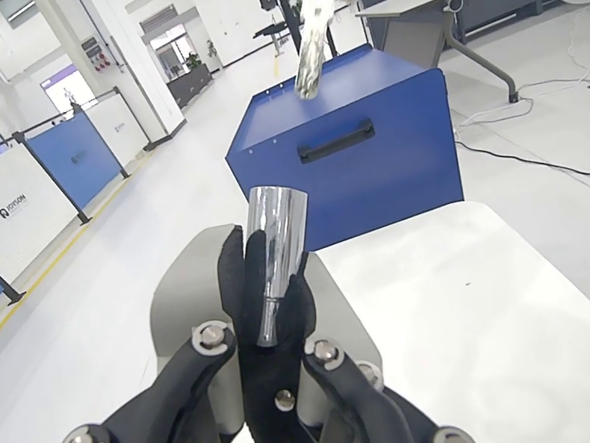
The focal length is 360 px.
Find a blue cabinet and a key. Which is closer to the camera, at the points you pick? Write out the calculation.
Blue cabinet: pixel (354, 159), depth ≈ 66.7 cm
Key: pixel (311, 45), depth ≈ 11.1 cm
Compare the depths: 11.1 < 66.7
Closer to the camera: key
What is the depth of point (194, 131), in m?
5.810
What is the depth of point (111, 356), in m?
1.814
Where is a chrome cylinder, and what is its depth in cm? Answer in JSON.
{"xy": [275, 250], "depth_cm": 10.8}
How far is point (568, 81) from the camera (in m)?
2.087
